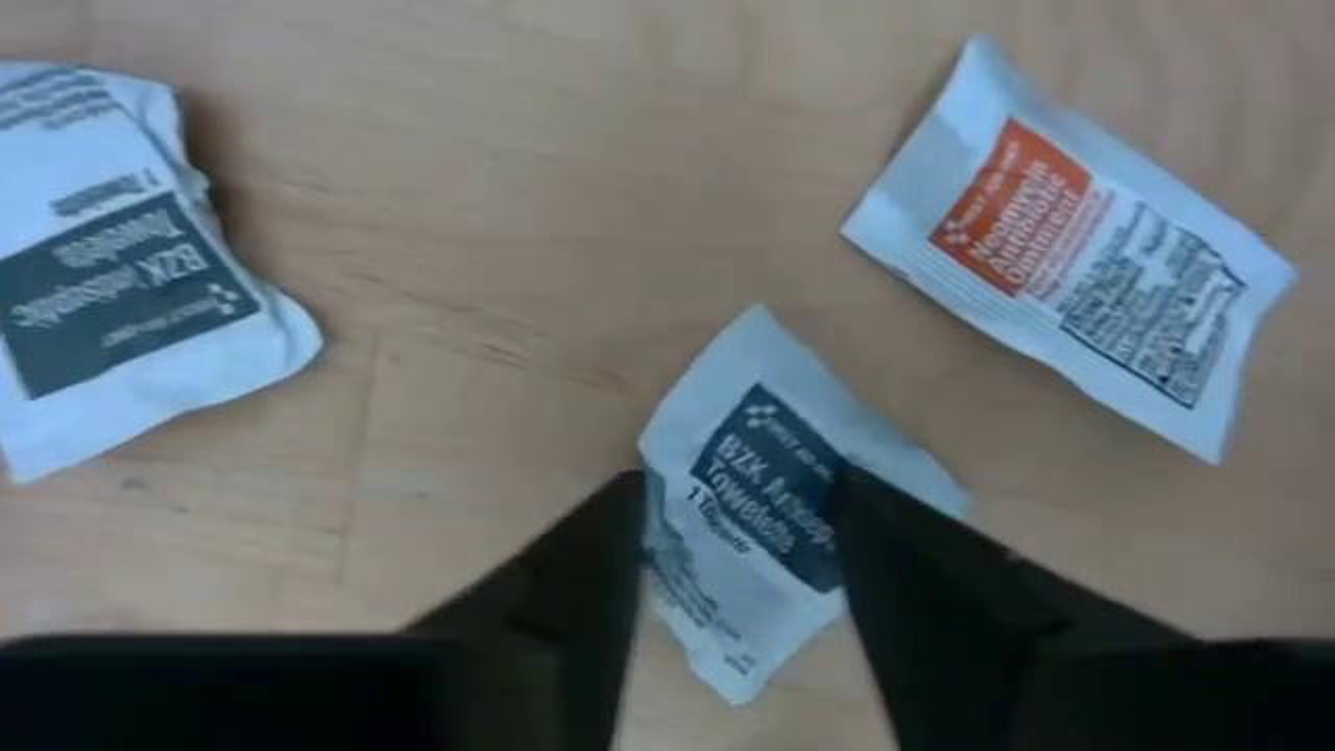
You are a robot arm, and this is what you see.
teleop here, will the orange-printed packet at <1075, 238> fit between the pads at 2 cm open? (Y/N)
N

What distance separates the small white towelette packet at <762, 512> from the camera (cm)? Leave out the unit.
10.8

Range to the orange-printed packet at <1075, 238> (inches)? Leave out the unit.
3.8

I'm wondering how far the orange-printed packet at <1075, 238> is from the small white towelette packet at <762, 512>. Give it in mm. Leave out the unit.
61

